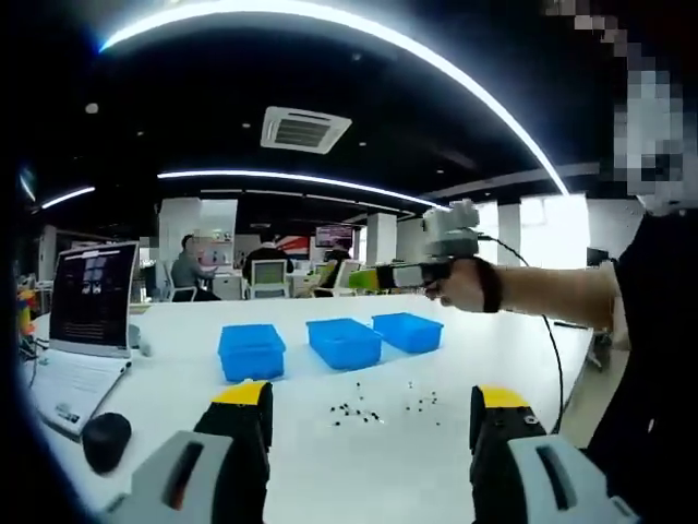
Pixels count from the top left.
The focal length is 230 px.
In this photo, of pixel (412, 396) and pixel (378, 441), the one closer to the camera is pixel (378, 441).
When pixel (376, 190) and pixel (381, 228) are compared by distance to the camera, the closer is pixel (376, 190).
The direct distance between pixel (412, 396) and pixel (507, 226) works out to 5.12 meters.
The Euclidean distance from pixel (271, 227) to pixel (381, 228) measures 2.52 meters.
